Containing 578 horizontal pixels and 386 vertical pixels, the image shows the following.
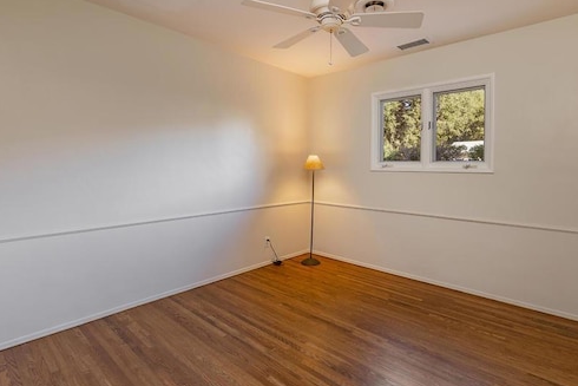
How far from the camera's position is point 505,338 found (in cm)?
240

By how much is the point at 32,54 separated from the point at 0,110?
0.47 m

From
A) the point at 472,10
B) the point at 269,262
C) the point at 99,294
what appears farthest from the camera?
the point at 269,262

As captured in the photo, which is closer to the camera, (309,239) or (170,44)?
(170,44)

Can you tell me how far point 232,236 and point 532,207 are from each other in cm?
315

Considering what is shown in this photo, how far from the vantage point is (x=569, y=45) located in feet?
8.03

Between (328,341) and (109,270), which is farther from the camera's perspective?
(109,270)

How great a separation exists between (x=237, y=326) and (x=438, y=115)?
2.98 metres

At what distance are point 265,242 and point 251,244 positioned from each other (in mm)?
230

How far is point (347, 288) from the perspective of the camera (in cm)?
346

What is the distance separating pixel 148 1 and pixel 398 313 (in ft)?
11.3

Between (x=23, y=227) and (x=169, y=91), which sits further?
(x=169, y=91)

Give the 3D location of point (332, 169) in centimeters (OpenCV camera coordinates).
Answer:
(63, -34, 445)

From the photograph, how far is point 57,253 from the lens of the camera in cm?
271

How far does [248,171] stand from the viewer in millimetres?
3996

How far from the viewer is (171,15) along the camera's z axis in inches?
112

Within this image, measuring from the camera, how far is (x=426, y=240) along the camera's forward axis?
11.6ft

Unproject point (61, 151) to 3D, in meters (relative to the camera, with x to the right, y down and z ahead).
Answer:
(-1.77, -0.34, 2.65)

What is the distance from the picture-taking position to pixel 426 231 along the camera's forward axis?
3.53 meters

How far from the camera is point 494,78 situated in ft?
9.50

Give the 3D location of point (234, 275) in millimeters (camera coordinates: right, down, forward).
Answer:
(-628, 968, 3912)

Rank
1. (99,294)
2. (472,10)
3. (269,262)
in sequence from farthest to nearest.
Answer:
(269,262) → (99,294) → (472,10)

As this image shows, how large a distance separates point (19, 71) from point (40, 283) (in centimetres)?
159
